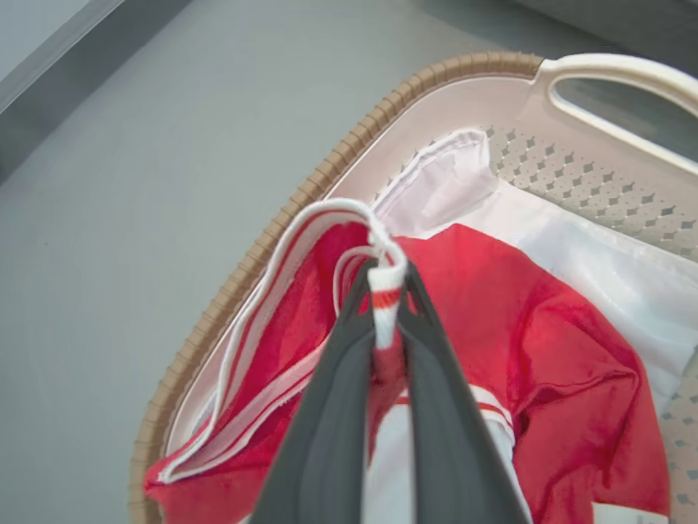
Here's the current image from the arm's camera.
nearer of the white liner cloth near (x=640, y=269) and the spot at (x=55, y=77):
The white liner cloth near (x=640, y=269).
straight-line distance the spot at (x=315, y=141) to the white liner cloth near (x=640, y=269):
32 centimetres.
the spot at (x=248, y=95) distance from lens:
43 centimetres.
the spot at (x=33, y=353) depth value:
38 centimetres.
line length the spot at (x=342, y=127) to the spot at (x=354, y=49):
11 centimetres.
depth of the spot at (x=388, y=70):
41 centimetres.
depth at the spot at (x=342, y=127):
39 centimetres.
